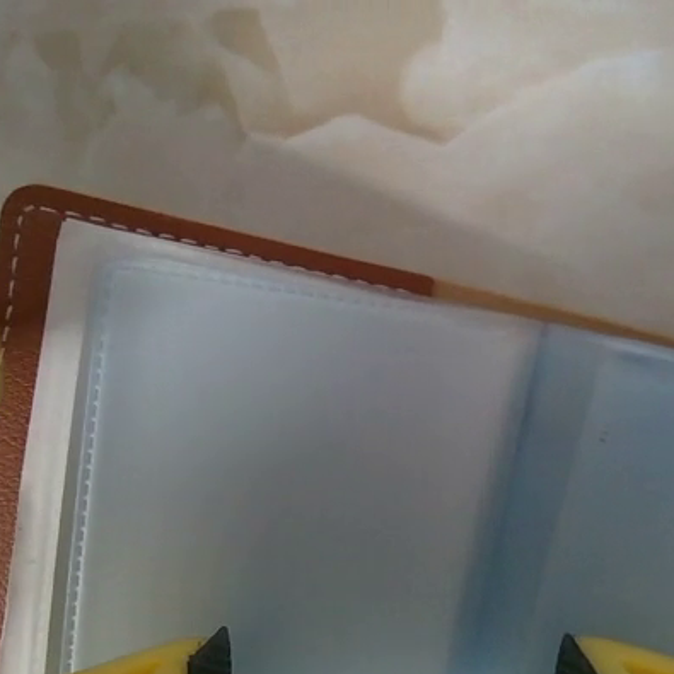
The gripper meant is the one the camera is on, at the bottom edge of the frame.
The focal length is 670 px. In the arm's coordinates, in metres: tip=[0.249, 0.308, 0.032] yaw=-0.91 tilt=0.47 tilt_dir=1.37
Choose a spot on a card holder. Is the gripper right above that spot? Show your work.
Card holder: pixel (302, 461)
Going straight down, the gripper lands at: (422, 624)
Offset right in the image ~ -0.020 m
Offset up in the image ~ 0.027 m
Image right, in the arm's axes = (cos(yaw), sin(yaw)) = (cos(-0.91), sin(-0.91)) = (0.614, -0.790)
Image up, in the arm's axes = (-sin(yaw), cos(yaw)) = (0.790, 0.614)
Move = offset right * image right + offset up * image up = -0.020 * (0.614, -0.790) + 0.027 * (0.790, 0.614) = (0.009, 0.032) m
Target = tip + move = (0.249, 0.308) + (0.009, 0.032) = (0.258, 0.340) m
Distance to move = sqrt(0.009**2 + 0.032**2) = 0.033 m
Lined up (within 0.02 m)? 0.033 >= 0.02, so no
